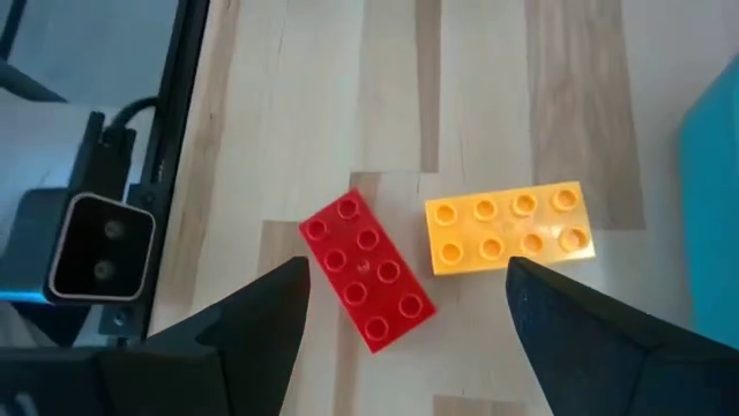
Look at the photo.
(1) Counting items across the picture from one side, which side, left or right, should you count from for the red block at (370, 269) to be counted after the yellow block at (510, 225)? Answer in JSON.
Solution: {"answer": "right"}
(2) For someone behind the camera facing the same way, is the yellow block at (510, 225) on their left-hand side? Answer in JSON.
Solution: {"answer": "no"}
